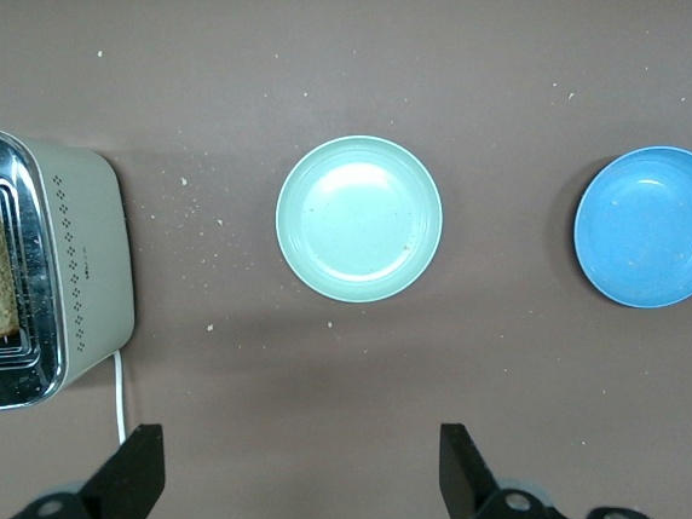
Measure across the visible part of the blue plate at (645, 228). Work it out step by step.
Real span: about 19.8 cm
Opposite edges: (645, 148), (645, 307)
Span in pixels = 307 - 148 = 159 px
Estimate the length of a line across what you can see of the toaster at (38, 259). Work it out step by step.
Real span: about 23.8 cm
Opposite edges: (38, 140), (38, 402)
Span in pixels = 402 - 140 = 262 px
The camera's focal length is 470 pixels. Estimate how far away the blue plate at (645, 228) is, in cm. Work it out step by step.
Depth = focal length * real span / span in pixels = 470 * 19.8 / 159 = 58.5 cm
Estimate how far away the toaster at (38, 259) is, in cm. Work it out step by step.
Depth = focal length * real span / span in pixels = 470 * 23.8 / 262 = 42.7 cm
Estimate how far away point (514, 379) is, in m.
0.616
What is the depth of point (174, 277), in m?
0.590
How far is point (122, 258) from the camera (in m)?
0.550
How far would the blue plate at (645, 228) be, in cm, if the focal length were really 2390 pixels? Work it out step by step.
Depth = focal length * real span / span in pixels = 2390 * 19.8 / 159 = 297.6 cm
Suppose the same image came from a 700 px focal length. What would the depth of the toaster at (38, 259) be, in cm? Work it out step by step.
Depth = focal length * real span / span in pixels = 700 * 23.8 / 262 = 63.6 cm
